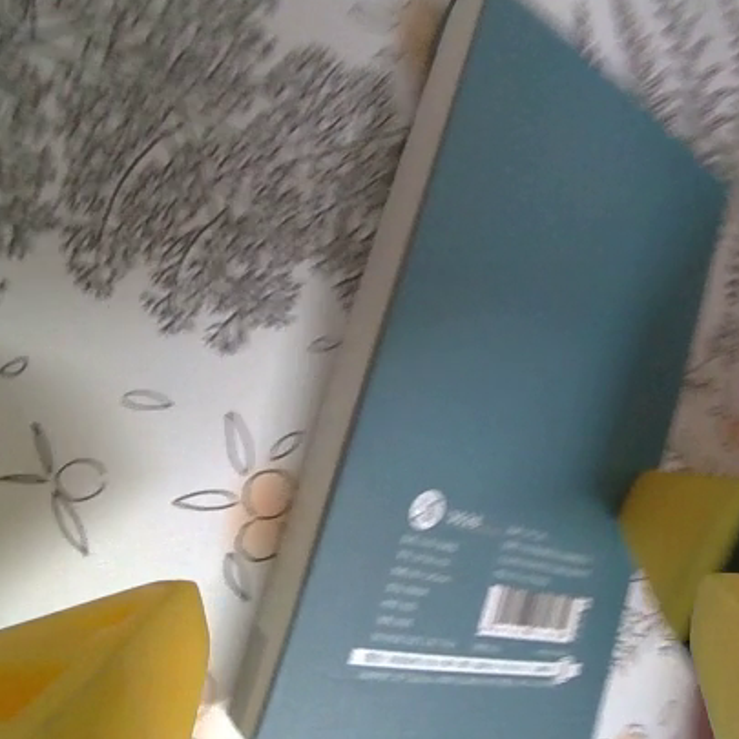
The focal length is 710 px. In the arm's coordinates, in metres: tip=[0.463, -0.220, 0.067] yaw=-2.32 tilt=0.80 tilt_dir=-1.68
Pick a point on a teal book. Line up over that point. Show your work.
Teal book: at (531, 365)
Spot straight below the gripper: (326, 555)
Gap right in the image ≈ 0.046 m
Gap up in the image ≈ 0.030 m
Image right, in the arm's axes = (cos(yaw), sin(yaw)) = (cos(-2.32), sin(-2.32)) = (-0.681, -0.732)
Image up, in the arm's axes = (-sin(yaw), cos(yaw)) = (0.732, -0.681)
Move = gap right · image right + gap up · image up = 0.046 · (-0.681, -0.732) + 0.030 · (0.732, -0.681) = (-0.009, -0.054) m
New position = tip + move = (0.463, -0.220) + (-0.009, -0.054) = (0.454, -0.274) m
Distance to move = √((-0.009)² + (-0.054)²) = 0.055 m
Lined up before the move (within 0.02 m)? 0.055 ≥ 0.02, so no
